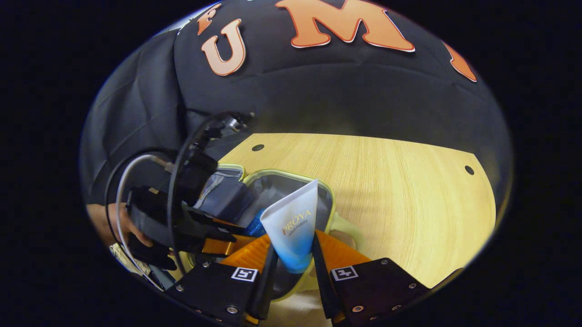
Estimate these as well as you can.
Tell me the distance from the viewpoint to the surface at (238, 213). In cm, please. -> Roughly 28.2 cm.
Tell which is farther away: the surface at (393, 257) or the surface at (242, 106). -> The surface at (242, 106).
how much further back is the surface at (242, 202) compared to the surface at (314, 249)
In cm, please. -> Roughly 19.0 cm.
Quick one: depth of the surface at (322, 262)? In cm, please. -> Roughly 8.1 cm.
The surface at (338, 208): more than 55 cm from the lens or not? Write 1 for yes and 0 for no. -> 0
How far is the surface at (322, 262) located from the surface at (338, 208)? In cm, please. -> Roughly 23.0 cm.
